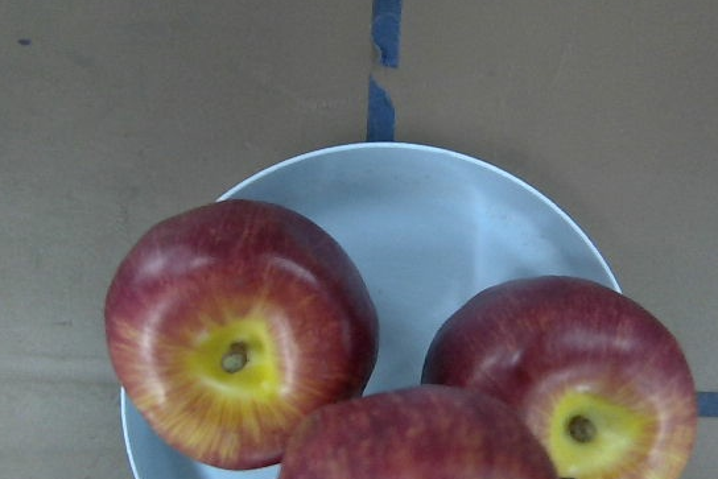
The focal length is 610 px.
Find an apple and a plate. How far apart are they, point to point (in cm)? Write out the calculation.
Apple: pixel (242, 319), depth ≈ 15.9 cm
Plate: pixel (436, 224), depth ≈ 22.0 cm
Offset across the image ≈ 6.4 cm
Depth offset = 22.0 - 15.9 = 6.1 cm
Distance = √(offset across the image² + depth offset²) = √(6.4² + 6.1²) = 8.8 cm
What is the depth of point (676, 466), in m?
0.17
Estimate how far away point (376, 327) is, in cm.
18.0
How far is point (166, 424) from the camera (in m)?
0.16
